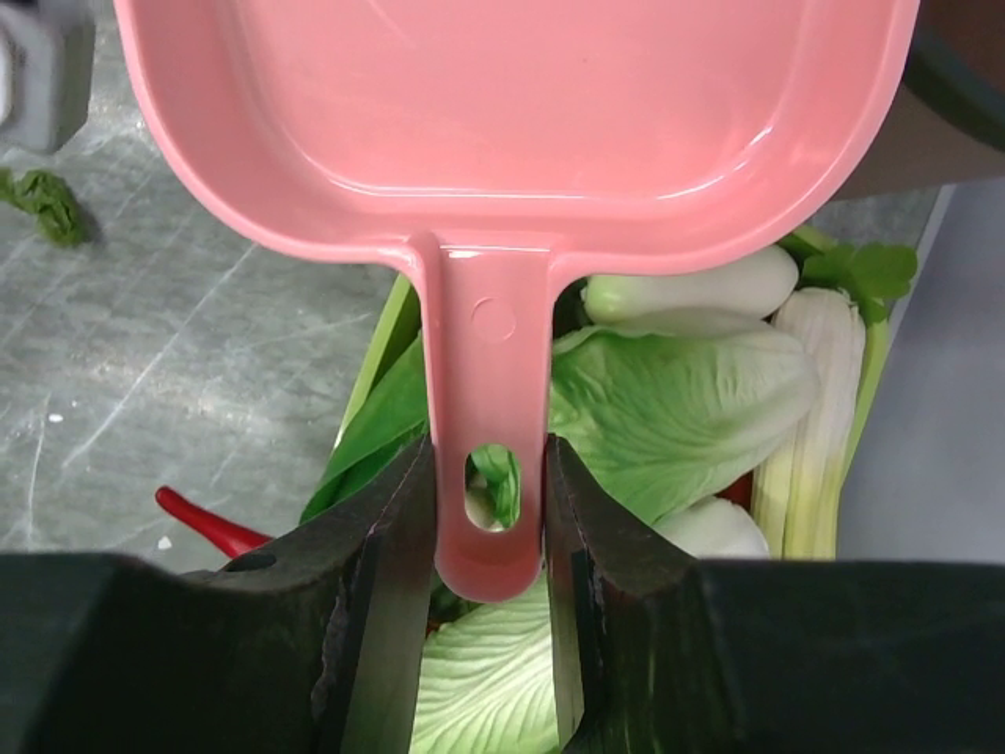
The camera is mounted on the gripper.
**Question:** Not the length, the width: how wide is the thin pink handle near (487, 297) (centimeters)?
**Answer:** ~2.4 centimeters

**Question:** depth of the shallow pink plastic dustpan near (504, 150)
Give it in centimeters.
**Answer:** ~13.3 centimeters

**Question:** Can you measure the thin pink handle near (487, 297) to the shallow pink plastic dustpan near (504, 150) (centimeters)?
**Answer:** ~3.4 centimeters

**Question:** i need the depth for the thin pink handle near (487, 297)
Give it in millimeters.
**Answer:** ~123 millimeters

